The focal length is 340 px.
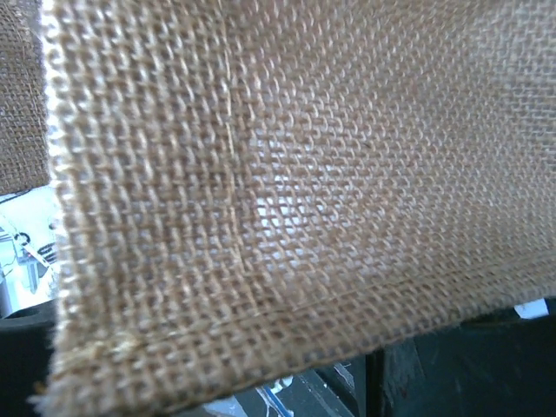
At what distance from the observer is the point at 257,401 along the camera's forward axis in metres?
0.295

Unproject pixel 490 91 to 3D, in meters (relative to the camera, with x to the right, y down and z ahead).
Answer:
(0.080, -0.045, 0.128)

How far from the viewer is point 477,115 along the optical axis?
129 mm

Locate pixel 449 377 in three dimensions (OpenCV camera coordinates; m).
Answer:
(0.033, 0.032, 0.065)

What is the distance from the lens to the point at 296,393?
25.9cm

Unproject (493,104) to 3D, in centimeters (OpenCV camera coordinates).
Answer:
(8.1, -4.0, 12.8)

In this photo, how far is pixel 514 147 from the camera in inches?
4.98

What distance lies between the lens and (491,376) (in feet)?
0.183

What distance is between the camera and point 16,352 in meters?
0.053

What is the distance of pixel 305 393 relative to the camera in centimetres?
25.2

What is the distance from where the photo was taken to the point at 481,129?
0.128 m

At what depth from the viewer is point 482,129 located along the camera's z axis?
0.128 metres
